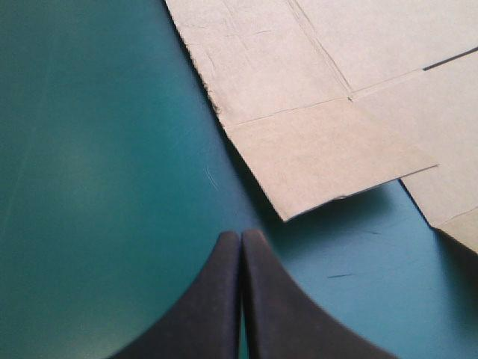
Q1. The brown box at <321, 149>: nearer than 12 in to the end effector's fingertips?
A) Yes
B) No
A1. A

